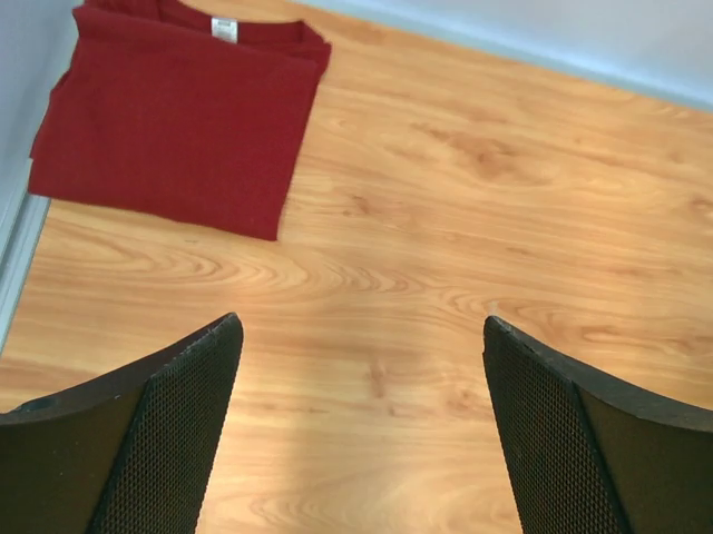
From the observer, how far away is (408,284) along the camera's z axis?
0.450 m

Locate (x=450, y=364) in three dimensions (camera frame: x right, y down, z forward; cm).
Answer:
(8.7, 9.5, 43.8)

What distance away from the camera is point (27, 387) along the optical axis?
35.5 cm

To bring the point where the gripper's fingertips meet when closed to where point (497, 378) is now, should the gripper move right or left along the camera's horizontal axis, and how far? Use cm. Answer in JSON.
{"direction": "right", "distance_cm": 4.2}

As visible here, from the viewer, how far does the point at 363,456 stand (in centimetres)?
39.8

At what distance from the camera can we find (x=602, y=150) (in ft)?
1.806

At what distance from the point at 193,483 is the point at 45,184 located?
392 millimetres

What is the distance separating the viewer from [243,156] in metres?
0.426

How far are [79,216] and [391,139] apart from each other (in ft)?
1.059

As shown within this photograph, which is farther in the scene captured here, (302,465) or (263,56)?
(263,56)

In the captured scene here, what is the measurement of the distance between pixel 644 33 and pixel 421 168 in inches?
13.13

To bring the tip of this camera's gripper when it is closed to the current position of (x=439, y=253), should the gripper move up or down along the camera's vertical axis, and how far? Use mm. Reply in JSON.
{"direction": "up", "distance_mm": 39}

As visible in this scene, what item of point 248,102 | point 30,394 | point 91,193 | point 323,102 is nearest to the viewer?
point 30,394

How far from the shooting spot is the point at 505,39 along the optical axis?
0.554 meters

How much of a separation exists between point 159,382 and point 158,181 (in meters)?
0.362

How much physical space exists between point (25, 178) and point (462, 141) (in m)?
0.448

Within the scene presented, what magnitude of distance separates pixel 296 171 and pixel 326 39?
17.6 cm

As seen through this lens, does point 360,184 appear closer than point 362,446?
No

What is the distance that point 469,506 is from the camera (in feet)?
1.334

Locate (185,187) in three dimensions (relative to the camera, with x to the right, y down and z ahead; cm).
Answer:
(-16.8, -7.8, 40.7)

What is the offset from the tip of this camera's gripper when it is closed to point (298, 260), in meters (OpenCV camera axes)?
(-0.064, -0.030, 0.282)

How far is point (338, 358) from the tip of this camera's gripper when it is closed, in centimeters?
27.5

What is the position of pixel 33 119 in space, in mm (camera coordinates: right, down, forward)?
(-315, -144, 409)

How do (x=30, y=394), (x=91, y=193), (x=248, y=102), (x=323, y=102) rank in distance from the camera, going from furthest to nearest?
(x=323, y=102), (x=248, y=102), (x=91, y=193), (x=30, y=394)

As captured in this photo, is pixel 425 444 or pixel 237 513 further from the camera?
pixel 425 444

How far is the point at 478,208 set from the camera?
490mm

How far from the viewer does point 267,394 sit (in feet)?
1.293
